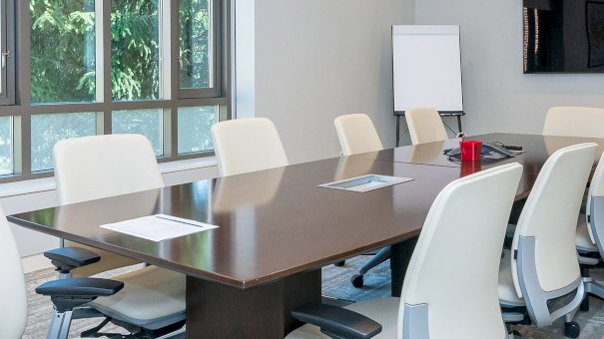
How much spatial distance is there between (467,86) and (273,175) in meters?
5.15

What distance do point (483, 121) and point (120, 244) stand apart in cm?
658

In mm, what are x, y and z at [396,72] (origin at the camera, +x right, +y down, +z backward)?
(970, -990, -7954)

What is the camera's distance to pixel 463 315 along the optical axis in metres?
2.04

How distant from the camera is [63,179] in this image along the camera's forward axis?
307 centimetres

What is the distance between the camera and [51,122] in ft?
17.3

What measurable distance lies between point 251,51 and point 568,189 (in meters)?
4.12

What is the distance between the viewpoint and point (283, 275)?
6.24ft

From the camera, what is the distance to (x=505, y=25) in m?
8.00

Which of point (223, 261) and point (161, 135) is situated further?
point (161, 135)

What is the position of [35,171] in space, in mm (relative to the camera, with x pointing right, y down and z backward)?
(-1791, 19, -5198)

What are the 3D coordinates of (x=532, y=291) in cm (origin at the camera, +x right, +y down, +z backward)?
(79, 42, -262)

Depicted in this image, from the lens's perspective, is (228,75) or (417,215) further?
(228,75)

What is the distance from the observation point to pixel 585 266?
3913 millimetres

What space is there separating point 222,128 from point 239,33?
2.74m

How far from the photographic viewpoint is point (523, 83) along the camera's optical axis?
26.1 feet

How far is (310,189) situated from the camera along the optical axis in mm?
3210

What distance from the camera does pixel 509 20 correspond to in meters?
7.96

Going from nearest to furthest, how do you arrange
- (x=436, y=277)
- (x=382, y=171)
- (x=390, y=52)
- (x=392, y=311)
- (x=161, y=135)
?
(x=436, y=277) → (x=392, y=311) → (x=382, y=171) → (x=161, y=135) → (x=390, y=52)

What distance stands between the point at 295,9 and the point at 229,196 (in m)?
4.07

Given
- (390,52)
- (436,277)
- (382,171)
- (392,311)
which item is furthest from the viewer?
(390,52)

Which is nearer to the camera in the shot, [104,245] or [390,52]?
[104,245]

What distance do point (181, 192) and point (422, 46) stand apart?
210 inches
